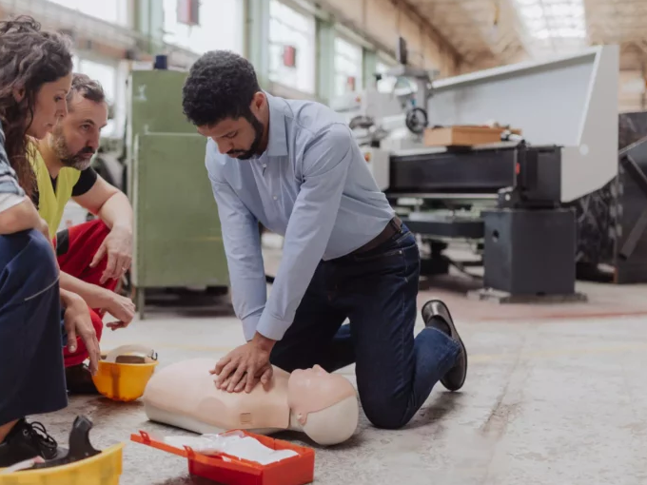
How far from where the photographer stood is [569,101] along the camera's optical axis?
517 centimetres

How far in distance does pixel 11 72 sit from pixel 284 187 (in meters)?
0.70

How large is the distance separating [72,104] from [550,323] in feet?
8.29

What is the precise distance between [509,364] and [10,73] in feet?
6.61

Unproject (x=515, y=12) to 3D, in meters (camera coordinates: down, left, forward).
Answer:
(-4.96, -4.12, 17.32)

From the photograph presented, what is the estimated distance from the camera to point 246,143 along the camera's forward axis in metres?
1.78

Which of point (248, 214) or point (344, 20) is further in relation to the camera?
point (344, 20)

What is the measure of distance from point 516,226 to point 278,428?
286cm

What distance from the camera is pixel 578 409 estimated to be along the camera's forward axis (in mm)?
2213

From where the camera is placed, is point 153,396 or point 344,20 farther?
point 344,20

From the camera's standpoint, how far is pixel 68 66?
4.93 feet

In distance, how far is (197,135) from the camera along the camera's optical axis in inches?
146

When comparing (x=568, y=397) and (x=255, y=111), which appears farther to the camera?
(x=568, y=397)

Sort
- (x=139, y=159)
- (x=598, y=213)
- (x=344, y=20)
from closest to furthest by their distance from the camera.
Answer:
(x=139, y=159) → (x=598, y=213) → (x=344, y=20)

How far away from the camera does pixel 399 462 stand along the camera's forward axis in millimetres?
1732

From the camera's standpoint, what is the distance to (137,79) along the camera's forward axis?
4.04 meters

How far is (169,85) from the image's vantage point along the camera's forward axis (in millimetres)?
4068

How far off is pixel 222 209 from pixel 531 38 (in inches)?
765

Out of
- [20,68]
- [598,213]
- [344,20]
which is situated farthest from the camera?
[344,20]

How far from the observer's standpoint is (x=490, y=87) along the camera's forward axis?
594 centimetres

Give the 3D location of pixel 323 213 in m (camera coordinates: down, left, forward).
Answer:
(-0.07, 0.00, 1.82)

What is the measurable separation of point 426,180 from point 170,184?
6.81ft

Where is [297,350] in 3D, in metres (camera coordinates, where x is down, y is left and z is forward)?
(0.30, 0.07, 2.22)
